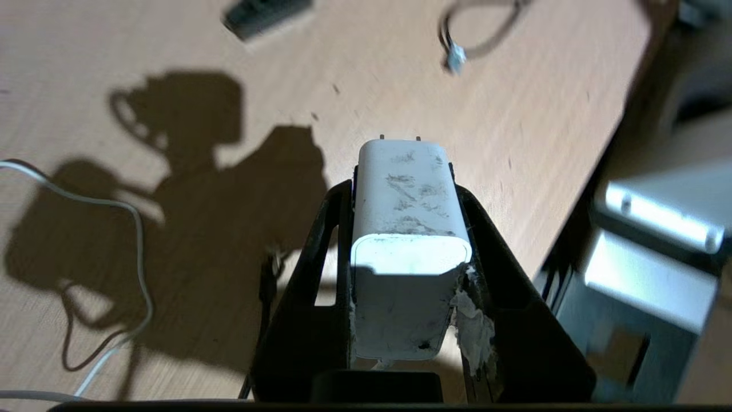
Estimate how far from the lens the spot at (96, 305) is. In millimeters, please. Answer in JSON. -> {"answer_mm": 262}
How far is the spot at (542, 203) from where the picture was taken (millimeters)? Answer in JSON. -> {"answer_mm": 318}
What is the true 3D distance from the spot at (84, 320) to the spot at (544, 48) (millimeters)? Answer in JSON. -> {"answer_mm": 420}
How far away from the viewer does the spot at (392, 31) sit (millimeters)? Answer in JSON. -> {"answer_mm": 303}
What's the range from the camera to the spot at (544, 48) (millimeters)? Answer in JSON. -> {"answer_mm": 318}
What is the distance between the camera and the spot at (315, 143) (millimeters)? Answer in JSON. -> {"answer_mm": 286}
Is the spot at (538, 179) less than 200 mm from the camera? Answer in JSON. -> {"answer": false}
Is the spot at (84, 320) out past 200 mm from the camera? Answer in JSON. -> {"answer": true}
